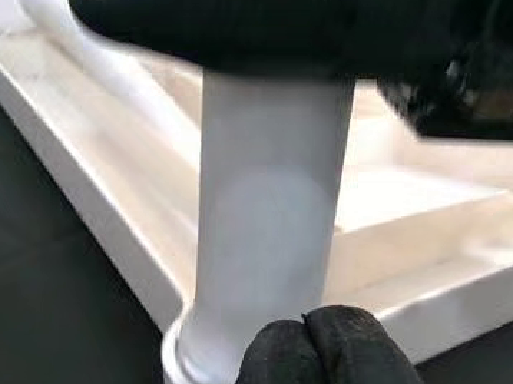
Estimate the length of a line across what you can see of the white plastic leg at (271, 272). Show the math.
Real span ≈ 3.1 cm
Endpoints: (198, 261), (324, 280)
Apparent span = √((324 − 198)² + (280 − 261)²) = 127 px
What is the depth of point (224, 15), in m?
0.088
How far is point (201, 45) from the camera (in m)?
0.092
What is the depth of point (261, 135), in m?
0.113
